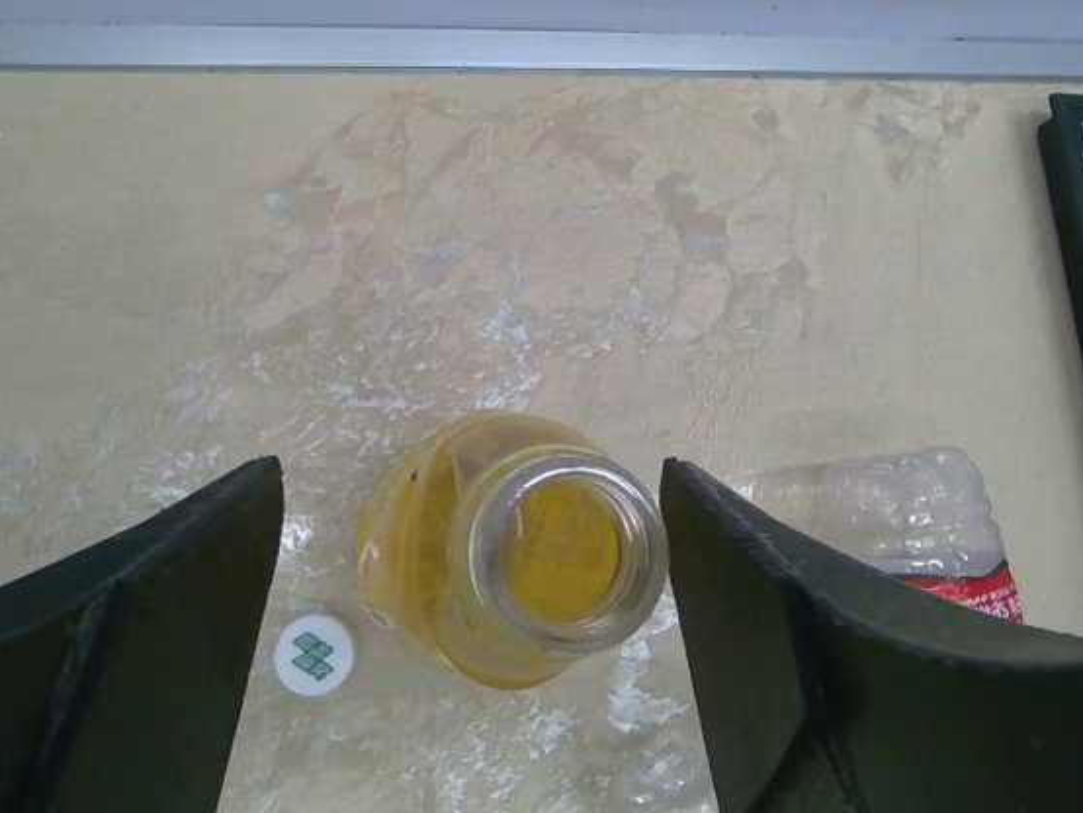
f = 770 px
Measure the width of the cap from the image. 2.9 cm
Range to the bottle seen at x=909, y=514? 28.0 cm
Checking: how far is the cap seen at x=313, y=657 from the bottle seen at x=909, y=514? 22.6 cm
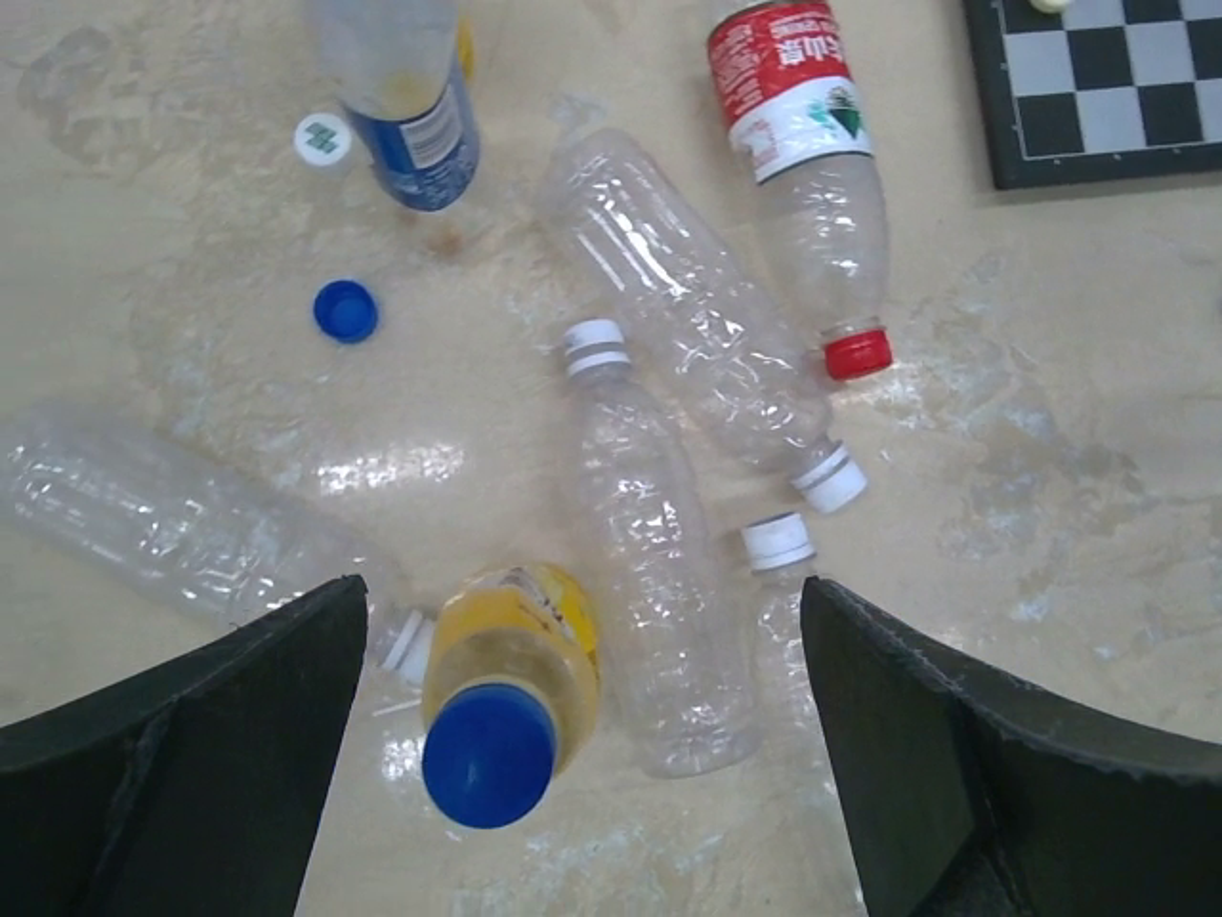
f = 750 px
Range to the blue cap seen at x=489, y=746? 16.1 cm
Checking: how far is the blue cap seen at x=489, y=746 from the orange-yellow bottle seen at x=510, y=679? 2.3 cm
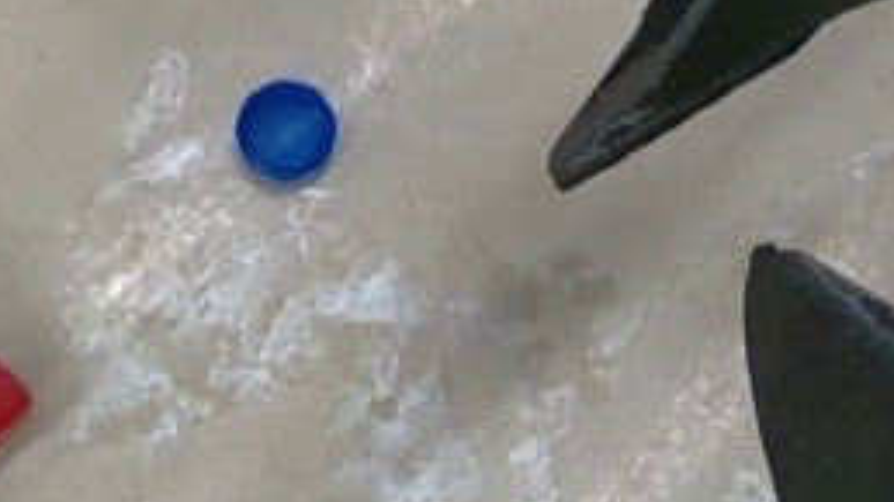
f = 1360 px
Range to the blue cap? 40.4 cm
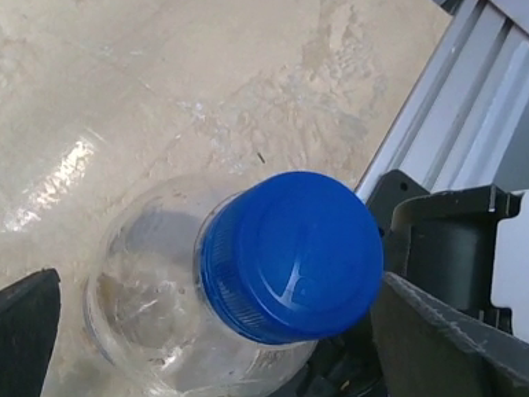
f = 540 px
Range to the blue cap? 9.0 cm
